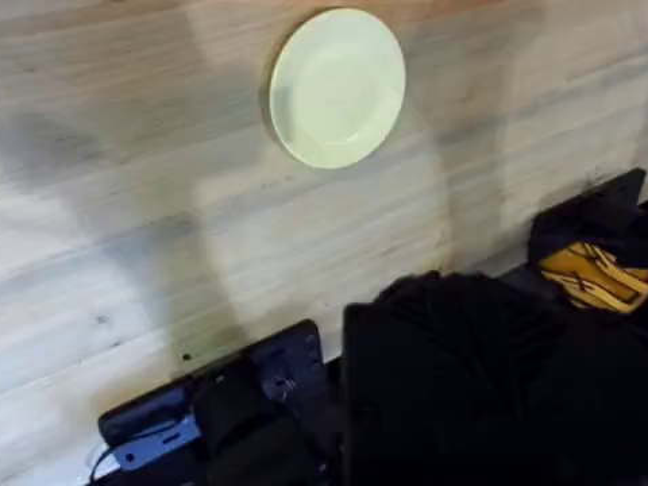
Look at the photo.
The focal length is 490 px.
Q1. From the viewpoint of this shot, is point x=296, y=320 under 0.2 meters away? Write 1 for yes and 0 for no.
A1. 0

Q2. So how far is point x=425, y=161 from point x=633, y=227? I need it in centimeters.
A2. Around 27.5 centimeters.

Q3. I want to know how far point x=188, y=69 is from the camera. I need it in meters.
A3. Around 0.313 meters.

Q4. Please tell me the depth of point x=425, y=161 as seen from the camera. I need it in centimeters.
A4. Around 44.8 centimeters.

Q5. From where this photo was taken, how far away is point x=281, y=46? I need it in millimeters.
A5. Around 336 millimeters.

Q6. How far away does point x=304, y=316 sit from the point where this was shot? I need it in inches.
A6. Around 18.3 inches.

